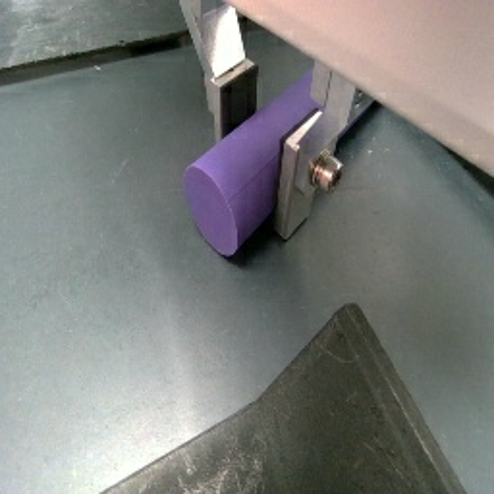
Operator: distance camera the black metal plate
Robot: Depth: 0.079 metres.
